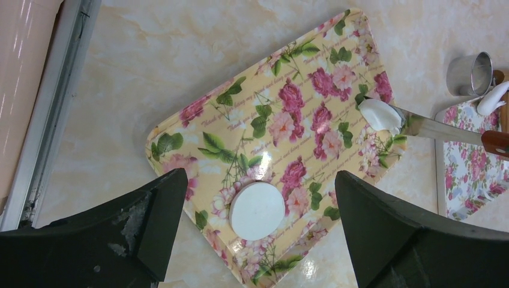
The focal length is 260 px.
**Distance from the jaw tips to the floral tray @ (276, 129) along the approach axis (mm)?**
112mm.

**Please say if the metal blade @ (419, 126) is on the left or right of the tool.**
Right.

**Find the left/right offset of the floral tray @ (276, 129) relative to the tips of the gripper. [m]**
Right 0.019m.

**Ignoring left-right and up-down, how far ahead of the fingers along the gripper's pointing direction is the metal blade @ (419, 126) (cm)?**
11.9cm.

